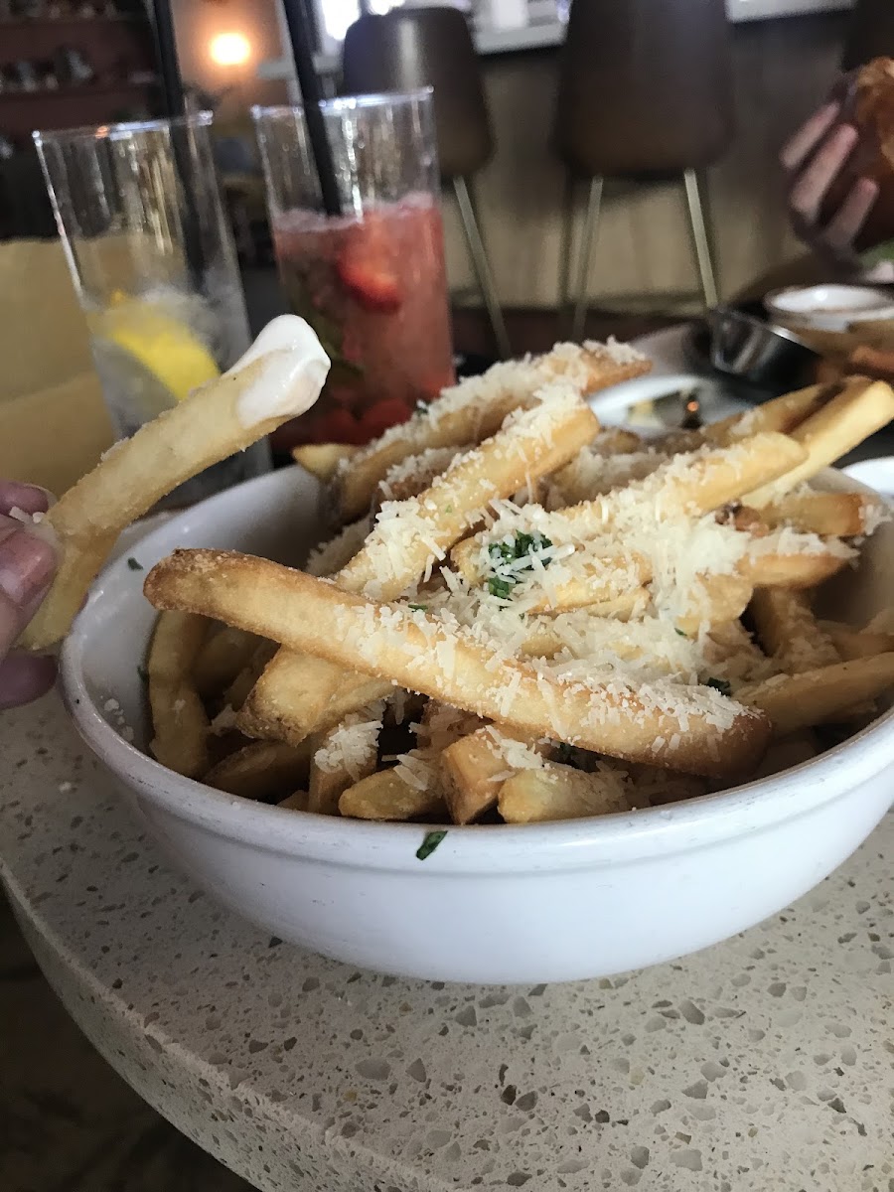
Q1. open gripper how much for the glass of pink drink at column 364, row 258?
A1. 2.4 inches

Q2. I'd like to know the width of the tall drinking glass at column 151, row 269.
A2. 2.3 inches

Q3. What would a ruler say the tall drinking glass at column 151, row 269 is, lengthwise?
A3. 5.4 inches

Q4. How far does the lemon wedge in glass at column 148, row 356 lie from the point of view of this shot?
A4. 20.1 inches

